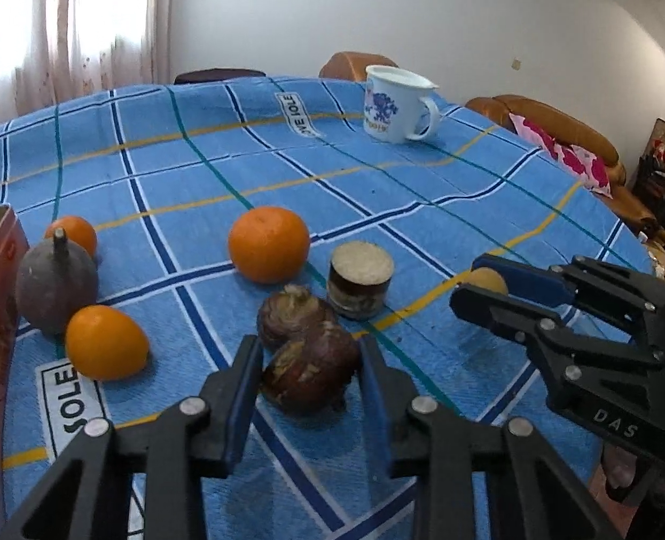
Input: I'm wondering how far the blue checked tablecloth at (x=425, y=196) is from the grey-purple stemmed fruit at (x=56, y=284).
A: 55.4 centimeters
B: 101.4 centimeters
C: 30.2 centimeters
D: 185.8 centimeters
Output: C
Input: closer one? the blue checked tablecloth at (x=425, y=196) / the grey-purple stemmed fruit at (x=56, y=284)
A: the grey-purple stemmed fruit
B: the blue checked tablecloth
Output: A
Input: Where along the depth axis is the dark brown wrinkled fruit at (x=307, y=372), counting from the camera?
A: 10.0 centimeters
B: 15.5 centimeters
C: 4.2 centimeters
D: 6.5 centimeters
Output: A
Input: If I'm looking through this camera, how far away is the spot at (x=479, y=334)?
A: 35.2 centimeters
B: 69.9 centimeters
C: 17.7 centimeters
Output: C
